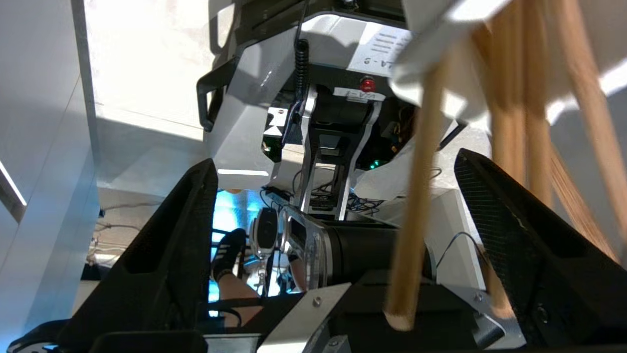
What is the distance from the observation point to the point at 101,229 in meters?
1.816

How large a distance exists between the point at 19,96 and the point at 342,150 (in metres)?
0.584

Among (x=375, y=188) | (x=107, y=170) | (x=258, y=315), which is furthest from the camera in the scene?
(x=107, y=170)

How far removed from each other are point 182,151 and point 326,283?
908 mm

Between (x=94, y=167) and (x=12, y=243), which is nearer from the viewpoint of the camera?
(x=12, y=243)

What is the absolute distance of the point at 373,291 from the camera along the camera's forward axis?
1.312 ft

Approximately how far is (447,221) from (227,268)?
1.077 meters

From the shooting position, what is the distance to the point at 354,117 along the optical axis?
0.718 metres

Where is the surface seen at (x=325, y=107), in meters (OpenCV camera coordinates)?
(0.025, -0.147, 0.698)

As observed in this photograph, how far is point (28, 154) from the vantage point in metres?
0.539

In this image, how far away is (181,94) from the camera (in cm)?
91.8

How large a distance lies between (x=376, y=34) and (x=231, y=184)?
0.543 meters

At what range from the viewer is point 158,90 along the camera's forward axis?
2.961 feet

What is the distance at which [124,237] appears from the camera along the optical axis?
1933 mm

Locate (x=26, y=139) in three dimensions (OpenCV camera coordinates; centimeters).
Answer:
(-47.1, -6.1, 52.3)

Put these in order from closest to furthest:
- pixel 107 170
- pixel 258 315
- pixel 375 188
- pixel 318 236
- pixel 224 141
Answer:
1. pixel 258 315
2. pixel 318 236
3. pixel 224 141
4. pixel 375 188
5. pixel 107 170

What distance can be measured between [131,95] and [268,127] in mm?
467

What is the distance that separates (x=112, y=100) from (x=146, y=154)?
0.955 feet

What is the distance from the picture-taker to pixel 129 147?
112.9 centimetres

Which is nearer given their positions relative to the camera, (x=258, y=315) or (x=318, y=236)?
(x=258, y=315)

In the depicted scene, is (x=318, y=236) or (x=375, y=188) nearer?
(x=318, y=236)

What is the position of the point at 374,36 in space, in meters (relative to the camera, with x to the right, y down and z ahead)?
(0.089, -0.209, 0.485)

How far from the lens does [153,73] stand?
0.849 meters
